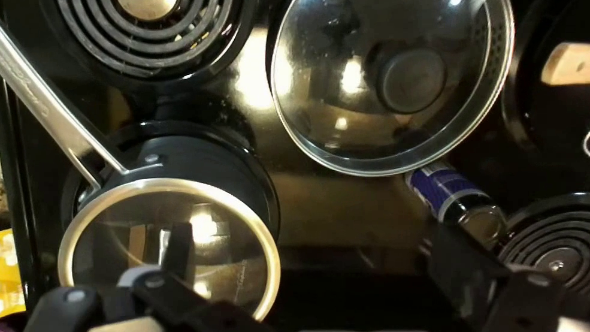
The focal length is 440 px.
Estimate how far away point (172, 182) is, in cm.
32.0
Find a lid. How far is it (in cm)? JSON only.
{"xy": [391, 59], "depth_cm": 32.6}
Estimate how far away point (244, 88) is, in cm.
42.1
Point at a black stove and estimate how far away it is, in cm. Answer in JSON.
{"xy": [354, 222], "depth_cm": 50.3}
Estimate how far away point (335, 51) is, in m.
0.373
